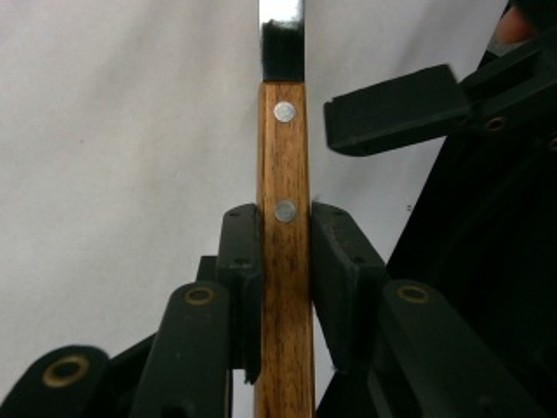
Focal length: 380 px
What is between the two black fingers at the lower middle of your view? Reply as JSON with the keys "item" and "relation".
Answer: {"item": "wooden handle", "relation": "between the two black fingers"}
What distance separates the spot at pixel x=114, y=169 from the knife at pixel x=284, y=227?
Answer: Between the spot at pixel x=114, y=169 and the knife at pixel x=284, y=227, the distance is 102 mm.
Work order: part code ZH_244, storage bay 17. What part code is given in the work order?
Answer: The part code is ZH_244.
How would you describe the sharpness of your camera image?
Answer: Slightly soft
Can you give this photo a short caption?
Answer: Wooden handle between black gripper fingers
